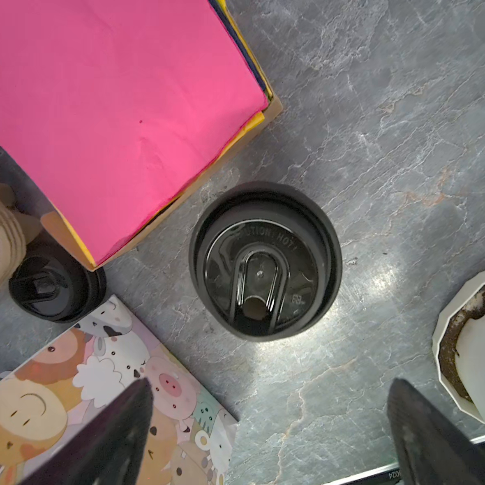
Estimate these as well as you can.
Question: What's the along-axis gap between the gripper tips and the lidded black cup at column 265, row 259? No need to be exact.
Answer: The gripper's remaining advance to be level with the lidded black cup at column 265, row 259 is 63 millimetres.

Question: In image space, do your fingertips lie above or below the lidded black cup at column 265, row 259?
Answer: The fingertips appear below the lidded black cup at column 265, row 259 in the image.

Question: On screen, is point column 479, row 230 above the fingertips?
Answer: Yes.

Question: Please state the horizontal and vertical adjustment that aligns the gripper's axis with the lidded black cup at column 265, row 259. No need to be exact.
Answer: For the TCP to aim directly at the lidded black cup at column 265, row 259, the required in-plane correction is 2 millimetres to the left and 15 millimetres up.

